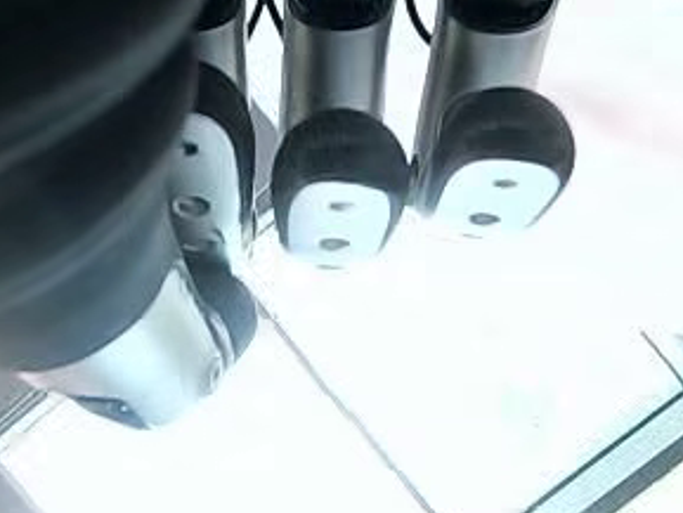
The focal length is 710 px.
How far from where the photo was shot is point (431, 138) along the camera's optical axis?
126mm

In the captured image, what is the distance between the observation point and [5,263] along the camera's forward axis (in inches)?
2.67

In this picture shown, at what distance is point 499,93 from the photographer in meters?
0.116

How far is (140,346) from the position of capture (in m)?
0.093

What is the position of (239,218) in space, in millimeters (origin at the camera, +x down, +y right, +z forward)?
(-6, -17, 115)

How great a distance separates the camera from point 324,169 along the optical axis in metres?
0.110

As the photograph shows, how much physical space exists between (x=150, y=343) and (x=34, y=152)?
3.9 centimetres

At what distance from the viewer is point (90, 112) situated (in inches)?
2.49

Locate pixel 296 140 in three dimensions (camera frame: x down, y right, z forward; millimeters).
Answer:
(-18, -7, 115)

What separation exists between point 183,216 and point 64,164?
0.046 meters

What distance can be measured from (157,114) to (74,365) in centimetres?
3.7

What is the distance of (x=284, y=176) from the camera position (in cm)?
11.4

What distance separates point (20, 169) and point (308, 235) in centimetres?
6.1

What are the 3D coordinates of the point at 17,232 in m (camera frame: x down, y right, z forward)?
(-0.002, -0.031, 0.066)

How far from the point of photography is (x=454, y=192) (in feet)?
0.381

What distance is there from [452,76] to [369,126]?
0.017 metres

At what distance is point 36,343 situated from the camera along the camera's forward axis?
8.1 centimetres
